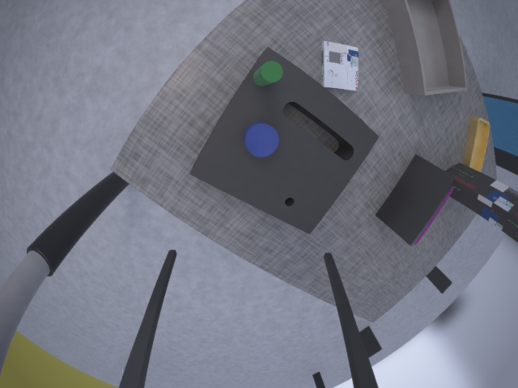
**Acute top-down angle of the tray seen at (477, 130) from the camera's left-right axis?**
89 deg

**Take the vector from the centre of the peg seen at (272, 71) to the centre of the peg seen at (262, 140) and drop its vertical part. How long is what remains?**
0.074 m

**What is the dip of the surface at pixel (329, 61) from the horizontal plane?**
0 deg

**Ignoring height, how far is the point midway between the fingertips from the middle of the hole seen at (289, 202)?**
0.082 m

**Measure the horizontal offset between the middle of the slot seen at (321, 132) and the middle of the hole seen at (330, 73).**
0.089 m

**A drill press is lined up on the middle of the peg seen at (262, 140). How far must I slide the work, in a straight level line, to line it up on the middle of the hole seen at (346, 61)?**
0.177 m

